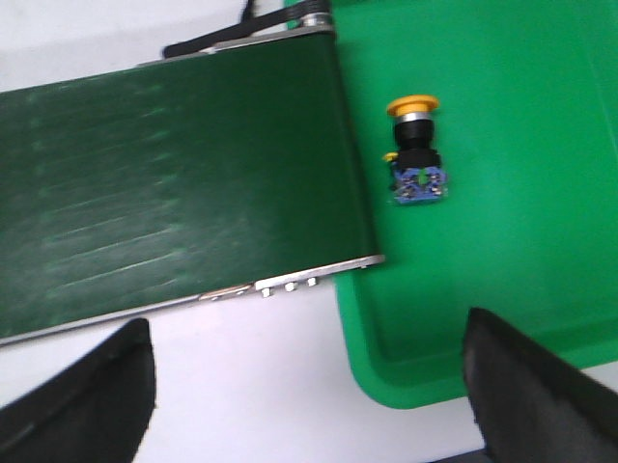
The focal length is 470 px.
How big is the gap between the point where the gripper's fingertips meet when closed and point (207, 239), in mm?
185

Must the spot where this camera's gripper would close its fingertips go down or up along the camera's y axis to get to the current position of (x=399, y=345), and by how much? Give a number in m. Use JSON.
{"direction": "down", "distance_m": 0.059}

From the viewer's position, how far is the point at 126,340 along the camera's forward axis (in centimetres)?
10.0

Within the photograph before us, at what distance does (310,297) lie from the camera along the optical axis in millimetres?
349

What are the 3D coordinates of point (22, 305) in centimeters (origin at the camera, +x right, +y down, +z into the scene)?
(-16.4, 4.9, 27.8)

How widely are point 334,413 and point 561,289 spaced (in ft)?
0.623

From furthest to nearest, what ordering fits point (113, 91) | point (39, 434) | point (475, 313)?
point (113, 91)
point (475, 313)
point (39, 434)

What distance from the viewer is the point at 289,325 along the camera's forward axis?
13.55 inches

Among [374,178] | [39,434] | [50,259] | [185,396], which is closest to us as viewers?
[39,434]

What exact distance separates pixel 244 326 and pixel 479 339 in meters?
0.258

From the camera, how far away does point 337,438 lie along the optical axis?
330mm

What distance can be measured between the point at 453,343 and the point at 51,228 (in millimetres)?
278

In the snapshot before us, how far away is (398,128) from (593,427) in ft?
0.989

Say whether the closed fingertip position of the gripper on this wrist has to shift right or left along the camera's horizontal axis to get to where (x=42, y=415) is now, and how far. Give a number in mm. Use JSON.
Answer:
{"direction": "left", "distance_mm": 43}

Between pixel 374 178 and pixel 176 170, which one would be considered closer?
pixel 176 170

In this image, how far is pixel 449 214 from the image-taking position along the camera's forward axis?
36.4cm

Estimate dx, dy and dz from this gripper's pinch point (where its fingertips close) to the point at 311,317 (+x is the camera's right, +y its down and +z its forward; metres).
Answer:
(0.001, 0.039, 0.229)

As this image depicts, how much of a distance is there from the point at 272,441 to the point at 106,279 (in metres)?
0.158

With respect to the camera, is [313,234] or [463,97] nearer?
[313,234]

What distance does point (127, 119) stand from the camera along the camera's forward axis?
300mm

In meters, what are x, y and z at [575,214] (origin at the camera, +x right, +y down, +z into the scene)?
(0.206, -0.004, 0.366)

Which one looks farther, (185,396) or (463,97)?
(463,97)

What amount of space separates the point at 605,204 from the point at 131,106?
35.2 centimetres

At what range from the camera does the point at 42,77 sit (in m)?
0.377

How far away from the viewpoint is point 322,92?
1.013 feet

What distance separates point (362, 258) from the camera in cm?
29.0

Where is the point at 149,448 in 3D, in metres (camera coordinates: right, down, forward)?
(-0.106, 0.155, 0.326)
